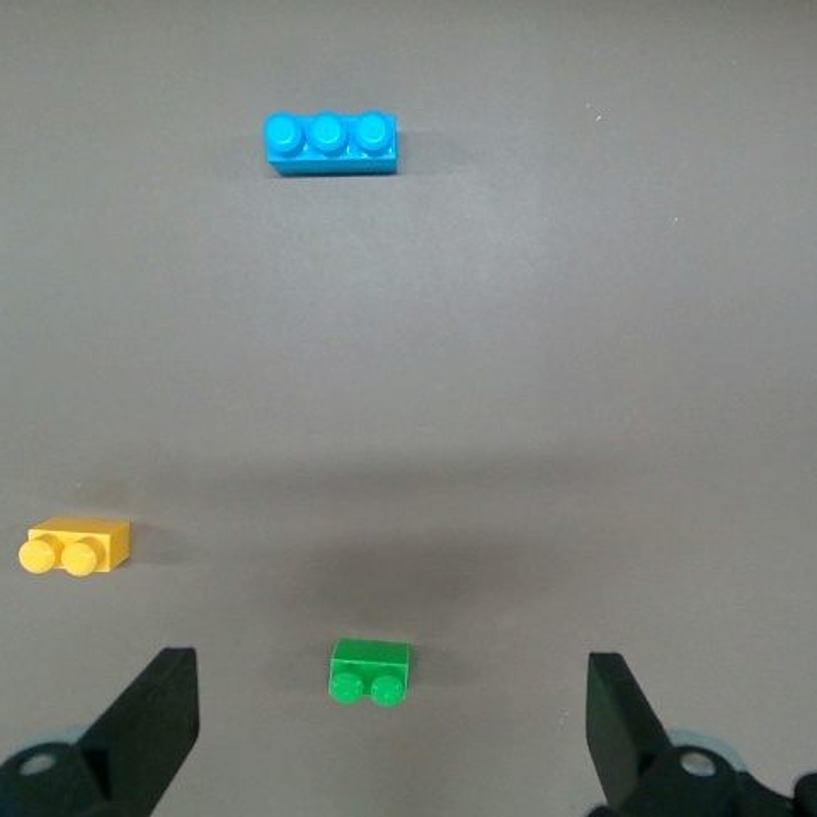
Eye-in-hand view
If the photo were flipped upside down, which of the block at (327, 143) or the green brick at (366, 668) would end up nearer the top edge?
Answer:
The green brick.
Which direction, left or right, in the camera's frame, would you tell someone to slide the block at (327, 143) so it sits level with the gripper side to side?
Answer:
Right.
